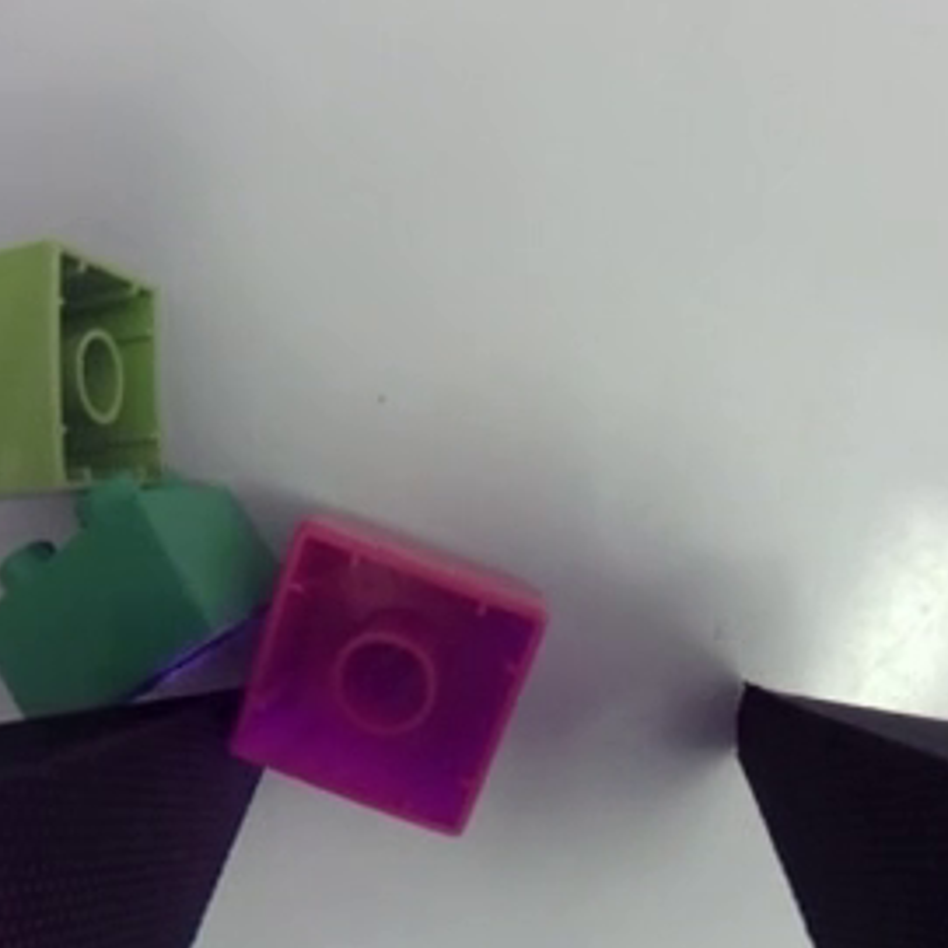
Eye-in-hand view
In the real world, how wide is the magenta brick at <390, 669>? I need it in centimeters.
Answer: My estimate is 3.2 cm.
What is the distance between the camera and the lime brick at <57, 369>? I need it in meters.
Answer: Around 0.083 m.
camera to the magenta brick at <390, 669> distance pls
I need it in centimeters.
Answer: About 9.7 cm from the camera.
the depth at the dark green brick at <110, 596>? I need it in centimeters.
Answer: The dark green brick at <110, 596> sits about 8.3 cm away.
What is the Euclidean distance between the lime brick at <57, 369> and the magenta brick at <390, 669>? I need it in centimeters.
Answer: Looks like 5.5 cm.
